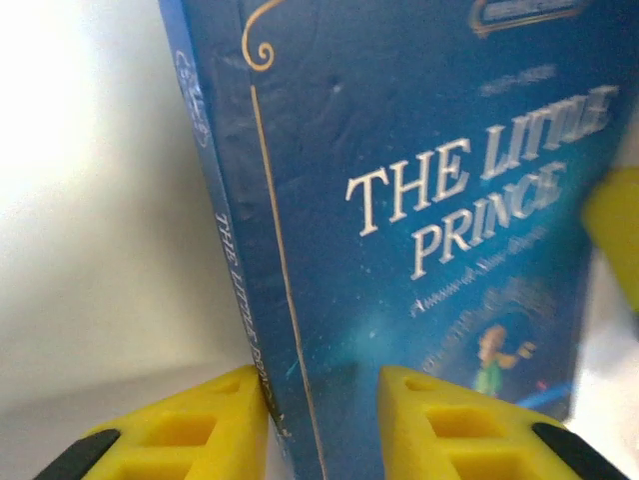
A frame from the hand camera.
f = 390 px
(1) Let me know the depth of pixel (x=359, y=429).
[A] 104 mm
[B] 33 mm
[C] 58 mm
[D] 19 mm
Solution: [A]
(2) Would you say pixel (x=170, y=174) sits under 36 mm away from the camera?
[A] No
[B] Yes
Solution: [A]
(3) How distant is pixel (x=288, y=109) from pixel (x=359, y=429)?
[A] 140 mm
[B] 84 mm
[C] 30 mm
[D] 50 mm
Solution: [B]
(4) What depth does the camera see pixel (x=151, y=98) at?
[A] 118 mm
[B] 39 mm
[C] 23 mm
[D] 68 mm
Solution: [D]
